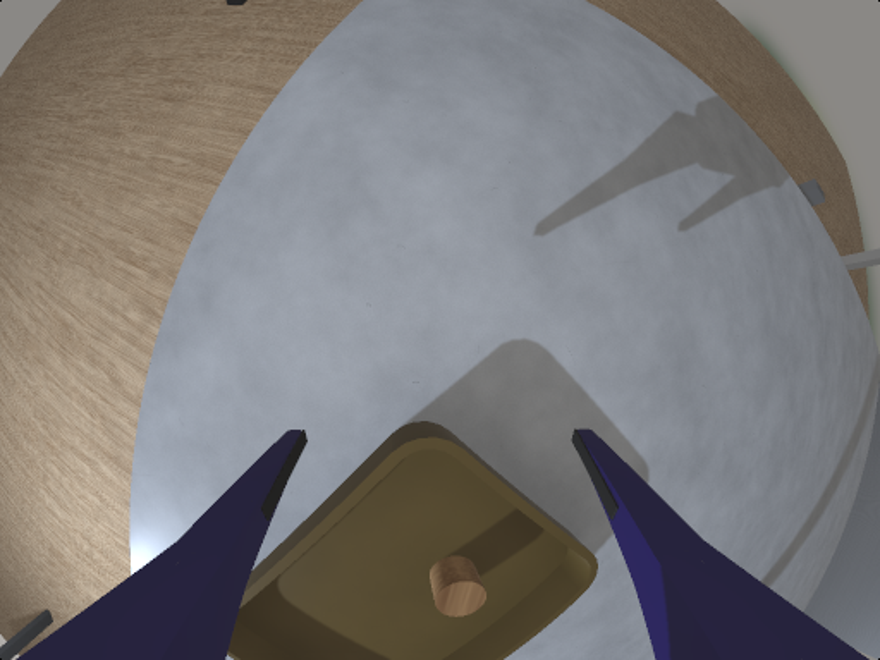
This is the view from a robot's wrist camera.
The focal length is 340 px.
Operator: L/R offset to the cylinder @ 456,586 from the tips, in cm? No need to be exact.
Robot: Right 1 centimeter
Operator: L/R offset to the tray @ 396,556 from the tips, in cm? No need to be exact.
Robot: Left 3 centimeters
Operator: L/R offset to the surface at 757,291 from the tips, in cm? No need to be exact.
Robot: Right 32 centimeters
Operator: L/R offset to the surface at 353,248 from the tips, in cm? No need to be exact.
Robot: Left 5 centimeters
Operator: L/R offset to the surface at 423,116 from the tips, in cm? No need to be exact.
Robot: Left 1 centimeter
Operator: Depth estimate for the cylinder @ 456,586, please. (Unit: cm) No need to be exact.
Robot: 16 centimeters
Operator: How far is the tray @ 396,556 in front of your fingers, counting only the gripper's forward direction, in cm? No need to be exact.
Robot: 3 centimeters
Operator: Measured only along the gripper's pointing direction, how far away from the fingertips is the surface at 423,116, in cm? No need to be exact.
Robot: 14 centimeters
